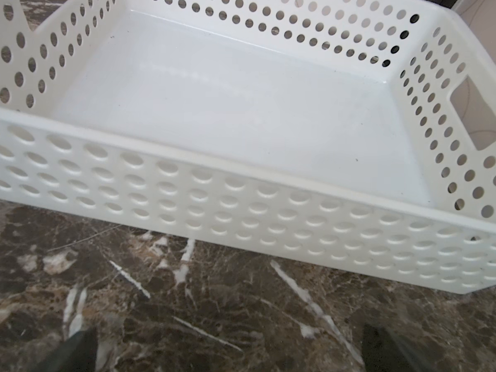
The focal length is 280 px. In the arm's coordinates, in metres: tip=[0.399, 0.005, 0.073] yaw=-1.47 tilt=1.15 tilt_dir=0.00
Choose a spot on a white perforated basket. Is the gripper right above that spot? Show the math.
White perforated basket: pixel (225, 99)
Spot straight below the gripper: (206, 369)
Gap right in the picture ≈ 0.003 m
Gap up in the picture ≈ 0.193 m
Picture right, in the arm's axes = (cos(yaw), sin(yaw)) = (cos(-1.47), sin(-1.47)) = (0.101, -0.995)
Picture up, in the arm's axes = (-sin(yaw), cos(yaw)) = (0.995, 0.101)
Move = gap right × picture right + gap up × picture up = 0.003 × (0.101, -0.995) + 0.193 × (0.995, 0.101) = (0.192, 0.017) m
Target = tip + move = (0.399, 0.005) + (0.192, 0.017) = (0.591, 0.022) m
Length of the move = √(0.192² + 0.017²) = 0.193 m
Lined up (within 0.02 m)? 0.193 ≥ 0.02, so no
